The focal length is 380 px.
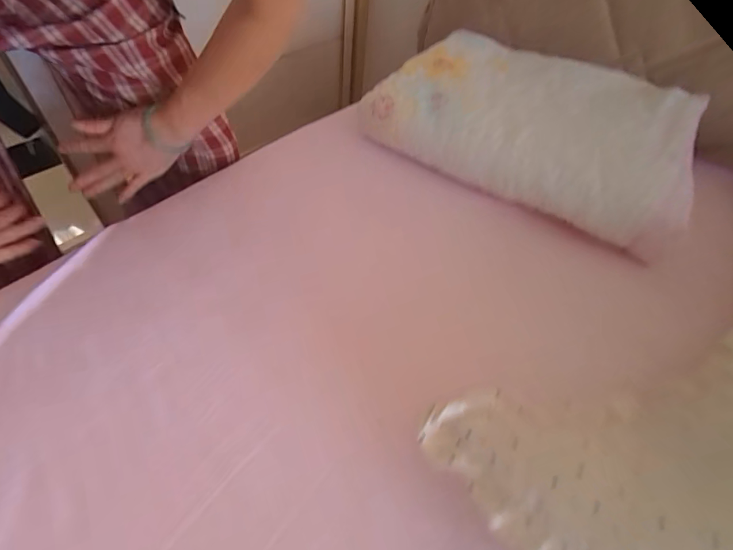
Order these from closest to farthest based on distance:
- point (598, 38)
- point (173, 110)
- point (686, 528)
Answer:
point (686, 528), point (173, 110), point (598, 38)

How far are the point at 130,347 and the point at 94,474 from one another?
0.398ft

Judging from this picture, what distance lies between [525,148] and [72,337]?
1.982ft

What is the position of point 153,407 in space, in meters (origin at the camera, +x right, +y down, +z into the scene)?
(-0.205, 0.127, 0.365)

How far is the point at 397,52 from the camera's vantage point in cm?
123.2

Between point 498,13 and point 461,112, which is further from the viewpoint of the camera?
point 498,13

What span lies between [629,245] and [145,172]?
67.7 centimetres

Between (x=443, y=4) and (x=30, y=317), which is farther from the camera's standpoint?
(x=443, y=4)

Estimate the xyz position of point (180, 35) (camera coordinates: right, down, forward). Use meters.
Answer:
(-0.249, -0.320, 0.510)

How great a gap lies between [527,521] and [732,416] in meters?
0.188

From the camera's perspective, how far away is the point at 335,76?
4.071ft

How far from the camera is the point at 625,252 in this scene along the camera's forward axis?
0.525 metres

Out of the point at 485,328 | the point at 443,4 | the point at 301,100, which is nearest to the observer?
the point at 485,328

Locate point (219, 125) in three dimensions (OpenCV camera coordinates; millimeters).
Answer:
(-229, -232, 591)

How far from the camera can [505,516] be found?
11.26 inches

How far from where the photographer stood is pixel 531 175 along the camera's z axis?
0.538 metres

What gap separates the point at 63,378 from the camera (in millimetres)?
373

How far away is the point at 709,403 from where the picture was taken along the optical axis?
12.86 inches

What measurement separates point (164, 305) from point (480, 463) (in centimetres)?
36.8

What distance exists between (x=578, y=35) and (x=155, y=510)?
900 millimetres

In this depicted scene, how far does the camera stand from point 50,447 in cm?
33.5

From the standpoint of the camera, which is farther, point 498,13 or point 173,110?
point 498,13

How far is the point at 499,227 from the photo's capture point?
1.898 feet
